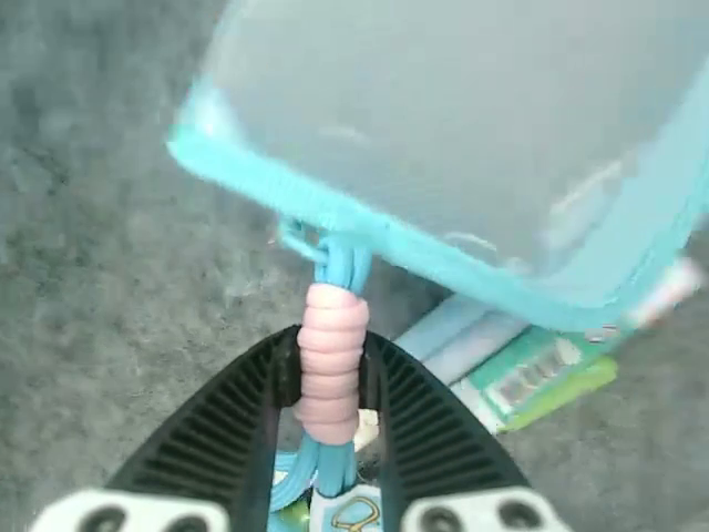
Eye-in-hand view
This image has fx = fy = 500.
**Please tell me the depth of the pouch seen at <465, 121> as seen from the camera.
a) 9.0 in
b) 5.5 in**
b) 5.5 in

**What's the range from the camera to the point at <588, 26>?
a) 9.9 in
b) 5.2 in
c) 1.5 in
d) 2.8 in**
b) 5.2 in

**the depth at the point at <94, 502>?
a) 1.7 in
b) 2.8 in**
b) 2.8 in

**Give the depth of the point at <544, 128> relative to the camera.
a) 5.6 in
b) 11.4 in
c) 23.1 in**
a) 5.6 in

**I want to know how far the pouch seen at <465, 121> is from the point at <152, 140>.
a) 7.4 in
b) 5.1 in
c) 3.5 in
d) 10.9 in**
c) 3.5 in

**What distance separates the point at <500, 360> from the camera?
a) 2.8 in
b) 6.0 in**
b) 6.0 in

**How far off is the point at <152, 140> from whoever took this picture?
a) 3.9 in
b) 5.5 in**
b) 5.5 in

